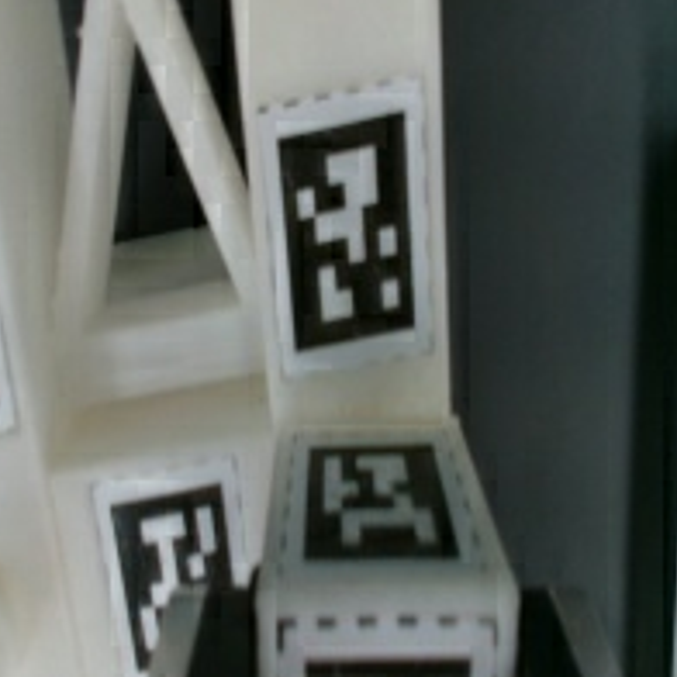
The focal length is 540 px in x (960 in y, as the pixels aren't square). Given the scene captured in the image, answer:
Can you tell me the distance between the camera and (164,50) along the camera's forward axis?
0.415 ft

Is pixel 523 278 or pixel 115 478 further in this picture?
pixel 523 278

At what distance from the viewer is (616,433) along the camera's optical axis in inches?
7.91

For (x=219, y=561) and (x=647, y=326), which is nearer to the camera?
(x=219, y=561)

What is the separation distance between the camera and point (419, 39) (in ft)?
0.373

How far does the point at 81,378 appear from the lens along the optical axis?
0.137m

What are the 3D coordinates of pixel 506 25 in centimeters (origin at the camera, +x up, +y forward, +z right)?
(5.6, 17.4, 5.3)

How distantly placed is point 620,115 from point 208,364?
139mm

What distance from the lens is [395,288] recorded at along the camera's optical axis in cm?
12.1

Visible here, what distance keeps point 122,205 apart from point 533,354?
146 millimetres

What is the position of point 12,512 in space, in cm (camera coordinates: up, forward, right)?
(-2.3, 12.9, -7.7)

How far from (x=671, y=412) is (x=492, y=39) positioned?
0.102 m

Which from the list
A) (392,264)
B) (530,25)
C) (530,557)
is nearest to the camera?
(392,264)

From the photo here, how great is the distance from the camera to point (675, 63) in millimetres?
176

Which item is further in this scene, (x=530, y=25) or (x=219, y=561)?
(x=530, y=25)

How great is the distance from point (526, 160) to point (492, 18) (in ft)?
0.094

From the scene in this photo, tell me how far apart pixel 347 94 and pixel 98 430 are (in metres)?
0.076

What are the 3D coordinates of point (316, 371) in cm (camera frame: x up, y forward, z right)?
(-0.4, 12.3, -0.5)

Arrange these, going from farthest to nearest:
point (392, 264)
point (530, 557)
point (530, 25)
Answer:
point (530, 557) > point (530, 25) > point (392, 264)

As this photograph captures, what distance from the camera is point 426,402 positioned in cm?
12.5

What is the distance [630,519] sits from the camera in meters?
0.208

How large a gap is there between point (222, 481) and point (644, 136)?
0.489 feet

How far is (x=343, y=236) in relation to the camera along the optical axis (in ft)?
0.392
